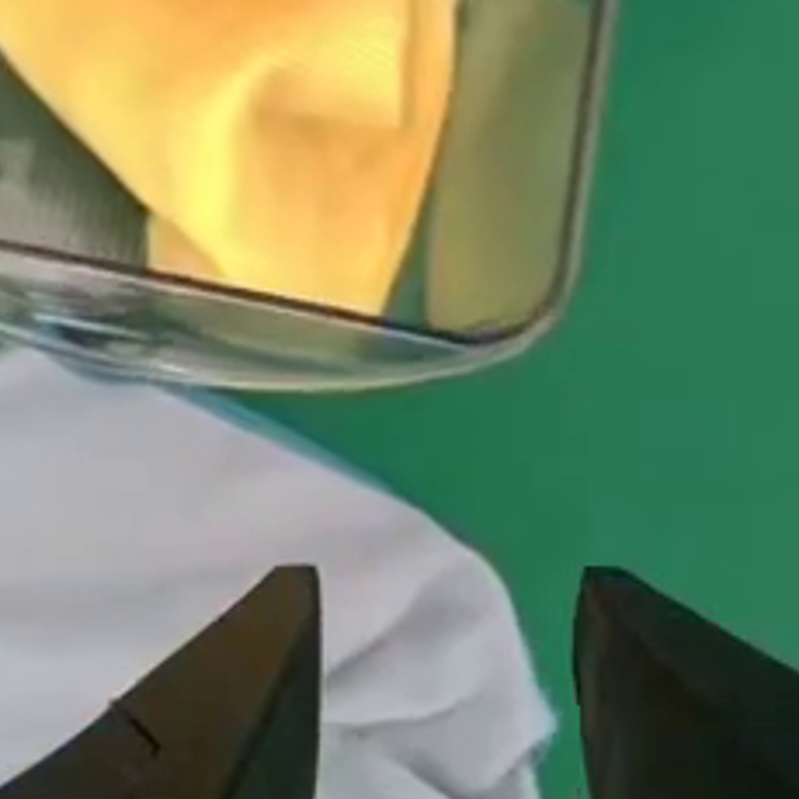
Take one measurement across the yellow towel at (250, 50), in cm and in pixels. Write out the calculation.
Actual size: about 11.1 cm
Edge pixels: (1, 50), (453, 50)
Apparent size = 453 - 1 = 452 px
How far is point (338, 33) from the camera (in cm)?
22.9
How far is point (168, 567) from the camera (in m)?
0.265
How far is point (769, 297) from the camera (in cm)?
32.3
